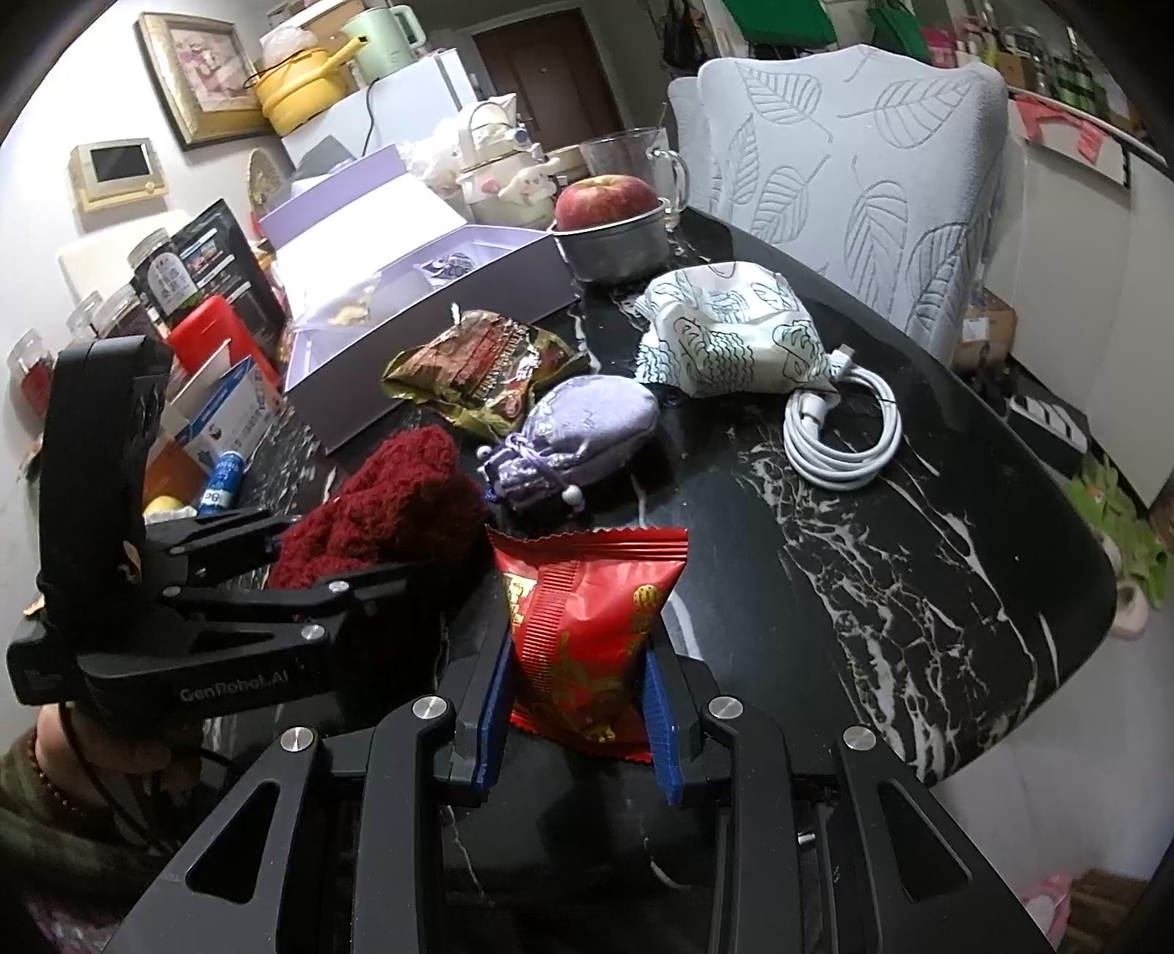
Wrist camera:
Which horizontal direction does the white patterned pouch at <734, 331> take toward the crumpled cereal bag at <485, 364> in this image, right or left? Left.
To get the red snack packet at <588, 632> onto the white patterned pouch at <734, 331>, is the required image direction down or up? Up.
With the red snack packet at <588, 632> as the destination, does the lilac satin pouch at <588, 434> travel closer to the camera or farther from the camera? Closer.
If the white patterned pouch at <734, 331> had to go to where the lilac satin pouch at <588, 434> is, what would the move be in the camera's left/right, up/down and forward/back directions? Use centimeters. 6.4 centimeters left, 4.8 centimeters down, 0.8 centimeters back.
Which is it for the crumpled cereal bag at <485, 364> to reach the red snack packet at <588, 632>: farther from the camera, or closer to it? Closer.
To get to the red snack packet at <588, 632>, what vertical direction in the photo does the crumpled cereal bag at <485, 364> need to move in? Down.
